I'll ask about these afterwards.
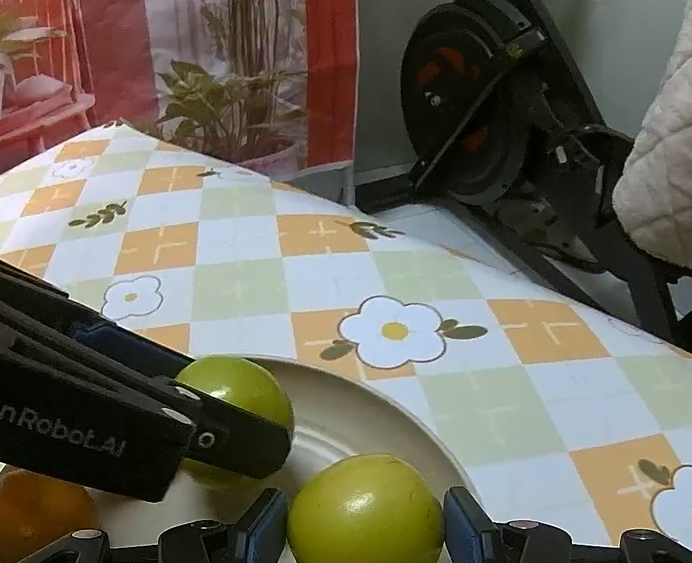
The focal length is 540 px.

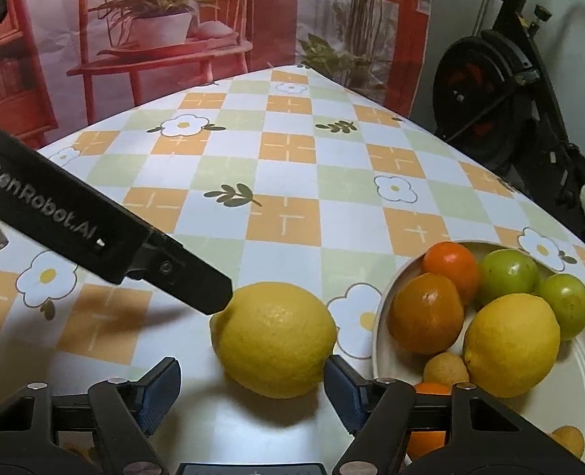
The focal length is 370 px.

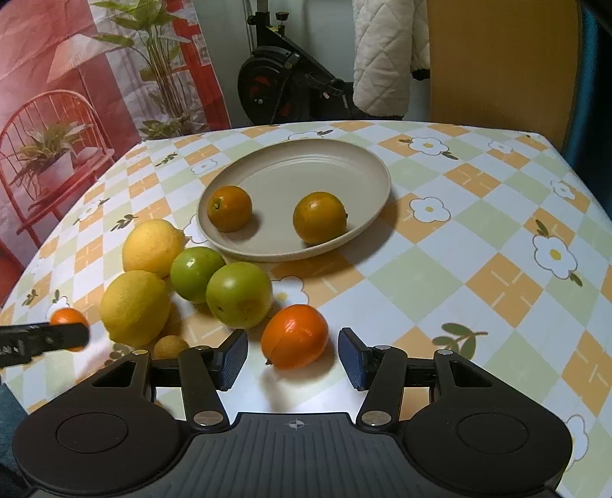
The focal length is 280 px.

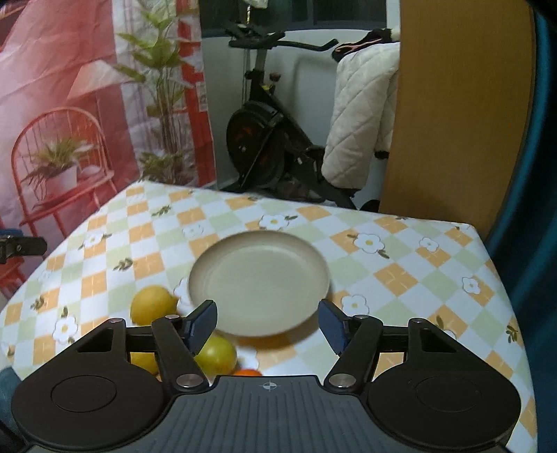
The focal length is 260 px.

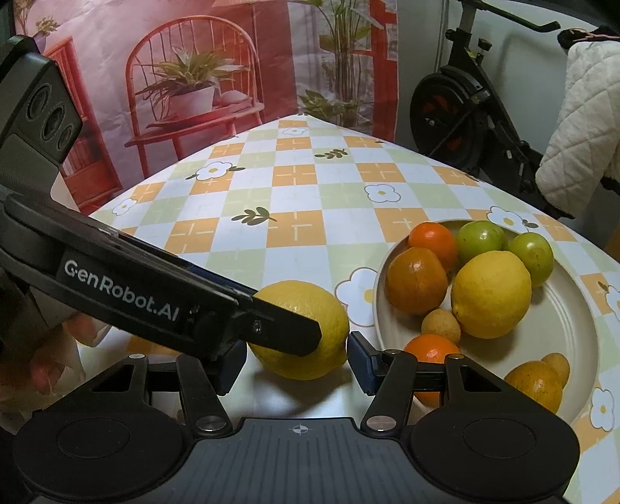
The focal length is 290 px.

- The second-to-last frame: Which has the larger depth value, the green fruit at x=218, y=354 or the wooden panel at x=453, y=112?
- The wooden panel
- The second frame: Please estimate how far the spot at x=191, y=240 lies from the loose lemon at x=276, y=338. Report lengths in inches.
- Roughly 5.4 inches
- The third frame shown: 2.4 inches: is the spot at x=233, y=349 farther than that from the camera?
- Yes
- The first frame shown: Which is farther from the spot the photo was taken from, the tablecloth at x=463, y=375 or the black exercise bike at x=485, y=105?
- The black exercise bike
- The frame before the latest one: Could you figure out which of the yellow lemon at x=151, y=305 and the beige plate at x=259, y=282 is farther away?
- The beige plate
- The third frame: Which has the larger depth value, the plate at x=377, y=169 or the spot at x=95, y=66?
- The spot at x=95, y=66
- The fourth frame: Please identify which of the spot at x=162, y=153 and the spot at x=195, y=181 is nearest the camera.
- The spot at x=162, y=153
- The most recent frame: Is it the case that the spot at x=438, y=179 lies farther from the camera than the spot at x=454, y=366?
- Yes
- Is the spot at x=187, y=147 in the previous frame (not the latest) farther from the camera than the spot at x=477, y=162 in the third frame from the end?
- Yes
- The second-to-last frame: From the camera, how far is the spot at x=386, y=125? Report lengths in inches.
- Roughly 26.4 inches
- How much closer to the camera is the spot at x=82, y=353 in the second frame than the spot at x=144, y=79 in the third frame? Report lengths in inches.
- 22.2 inches
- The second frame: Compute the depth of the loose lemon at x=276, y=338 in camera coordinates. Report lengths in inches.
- Roughly 6.0 inches
